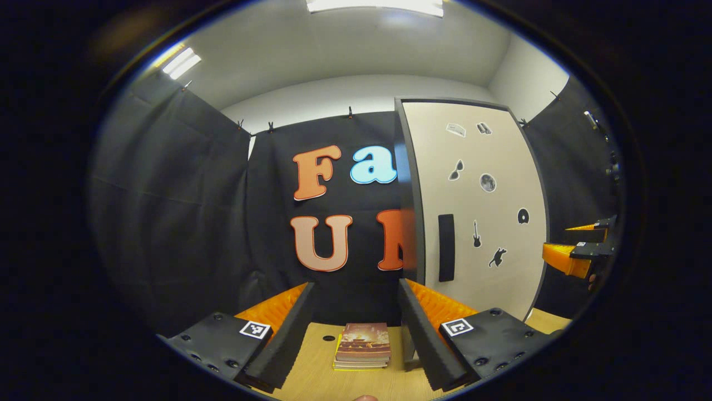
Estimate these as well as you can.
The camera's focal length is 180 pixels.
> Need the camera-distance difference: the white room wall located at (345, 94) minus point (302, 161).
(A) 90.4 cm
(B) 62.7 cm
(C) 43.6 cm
B
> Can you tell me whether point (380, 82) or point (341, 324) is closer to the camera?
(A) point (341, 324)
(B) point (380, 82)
A
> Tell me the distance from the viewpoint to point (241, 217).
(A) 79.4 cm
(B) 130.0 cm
A
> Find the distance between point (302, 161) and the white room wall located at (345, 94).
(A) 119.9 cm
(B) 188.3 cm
A
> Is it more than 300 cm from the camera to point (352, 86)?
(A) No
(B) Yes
A
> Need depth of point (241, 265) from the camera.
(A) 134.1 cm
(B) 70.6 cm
B
